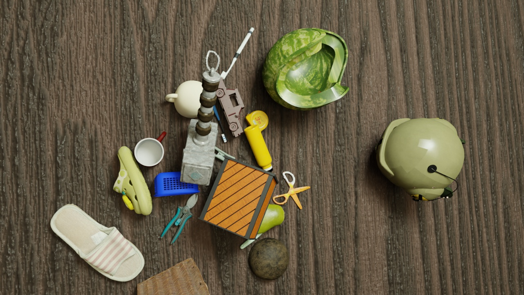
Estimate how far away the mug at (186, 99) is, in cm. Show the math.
Edges: (164, 98), (199, 98)
True size parallel to the image plane: about 9.5 cm
Size in pixels = 199 - 164 = 35 px
Focal length: about 380 px
Depth = focal length * true size / size in pixels = 380 * 9.5 / 35 = 103.1 cm
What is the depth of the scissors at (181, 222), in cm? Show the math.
Edges: (197, 194), (160, 238)
True size parallel to the image plane: about 15.7 cm
Size in pixels = sqrt((197 - 160)^2 + (238 - 194)^2) = 57 px
Depth = focal length * true size / size in pixels = 380 * 15.7 / 57 = 104.7 cm
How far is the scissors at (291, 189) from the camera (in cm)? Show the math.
Edges: (290, 172), (278, 204)
True size parallel to the image plane: about 10.5 cm
Size in pixels = sqrt((290 - 278)^2 + (204 - 172)^2) = 34 px
Depth = focal length * true size / size in pixels = 380 * 10.5 / 34 = 117.4 cm
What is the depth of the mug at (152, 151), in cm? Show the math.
Edges: (165, 131), (139, 163)
True size parallel to the image plane: about 10.9 cm
Size in pixels = sqrt((165 - 139)^2 + (163 - 131)^2) = 41 px
Depth = focal length * true size / size in pixels = 380 * 10.9 / 41 = 101.0 cm
